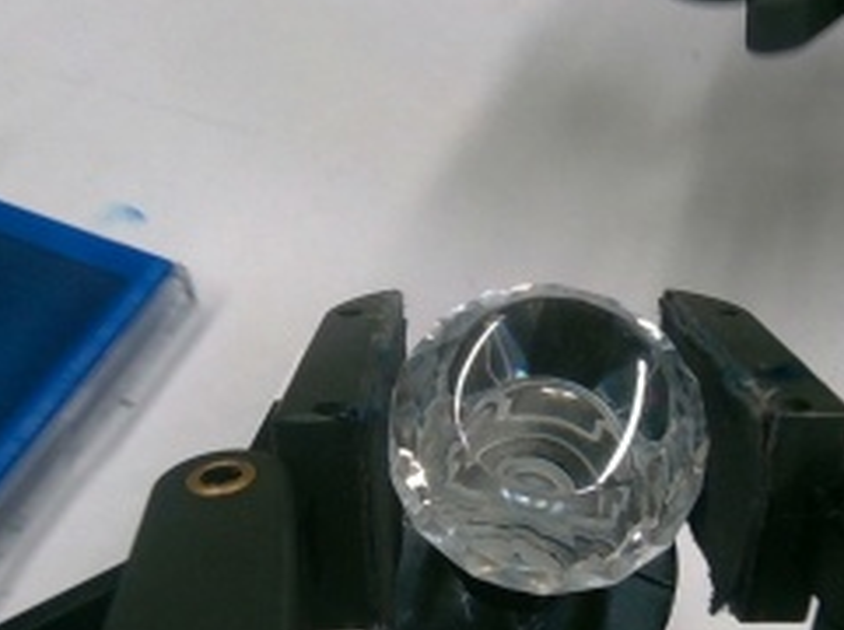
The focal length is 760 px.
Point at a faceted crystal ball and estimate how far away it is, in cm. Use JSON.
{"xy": [548, 414], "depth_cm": 9.1}
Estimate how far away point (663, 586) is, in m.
0.113
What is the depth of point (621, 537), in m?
0.085
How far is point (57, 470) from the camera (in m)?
0.175
